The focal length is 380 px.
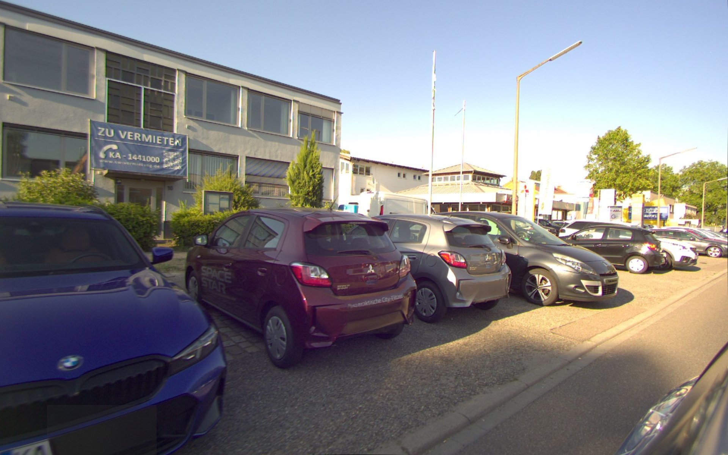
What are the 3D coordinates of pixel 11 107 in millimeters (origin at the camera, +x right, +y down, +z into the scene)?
(-11683, -3726, 12655)

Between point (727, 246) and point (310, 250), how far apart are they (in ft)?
89.0

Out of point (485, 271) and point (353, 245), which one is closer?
point (353, 245)

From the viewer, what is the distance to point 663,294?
27.1 ft

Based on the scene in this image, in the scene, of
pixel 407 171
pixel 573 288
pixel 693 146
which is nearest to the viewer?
pixel 573 288

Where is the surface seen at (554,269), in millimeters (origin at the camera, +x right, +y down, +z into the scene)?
(3435, 785, 6635)

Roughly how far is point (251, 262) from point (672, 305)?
8.24 m

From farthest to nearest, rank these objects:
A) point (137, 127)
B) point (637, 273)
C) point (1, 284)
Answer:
point (137, 127) → point (637, 273) → point (1, 284)

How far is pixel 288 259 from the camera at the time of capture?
11.6 feet

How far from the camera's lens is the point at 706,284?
34.2 ft

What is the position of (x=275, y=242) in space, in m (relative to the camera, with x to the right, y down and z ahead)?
(-0.86, 0.19, 3.85)

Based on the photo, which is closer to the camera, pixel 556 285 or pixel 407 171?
pixel 556 285

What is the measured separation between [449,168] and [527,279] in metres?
37.0

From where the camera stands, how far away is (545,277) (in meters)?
6.84

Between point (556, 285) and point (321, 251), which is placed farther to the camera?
point (556, 285)

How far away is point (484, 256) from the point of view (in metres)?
5.31

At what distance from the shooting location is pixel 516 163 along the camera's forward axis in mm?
18207

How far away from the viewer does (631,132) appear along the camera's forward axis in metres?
52.5

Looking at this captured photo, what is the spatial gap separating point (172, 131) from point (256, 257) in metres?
14.4

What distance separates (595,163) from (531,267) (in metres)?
57.6

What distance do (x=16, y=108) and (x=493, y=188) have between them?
36.3 metres

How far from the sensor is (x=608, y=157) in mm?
52651

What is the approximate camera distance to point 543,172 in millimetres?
29439
